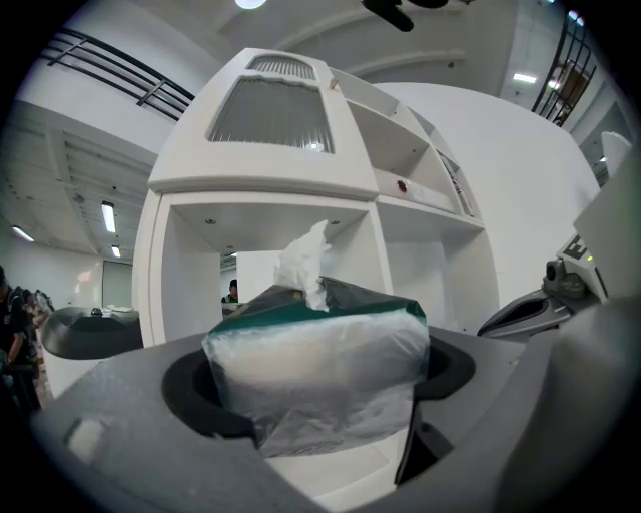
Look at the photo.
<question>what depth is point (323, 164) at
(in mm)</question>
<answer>179 millimeters</answer>
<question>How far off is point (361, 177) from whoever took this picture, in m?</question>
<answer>0.198 meters</answer>
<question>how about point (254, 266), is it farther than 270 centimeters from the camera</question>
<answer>no</answer>
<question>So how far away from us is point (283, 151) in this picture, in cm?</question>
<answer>16.4 centimeters</answer>
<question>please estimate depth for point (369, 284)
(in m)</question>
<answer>0.222 meters</answer>
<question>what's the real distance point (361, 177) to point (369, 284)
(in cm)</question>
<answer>15.7 centimeters</answer>
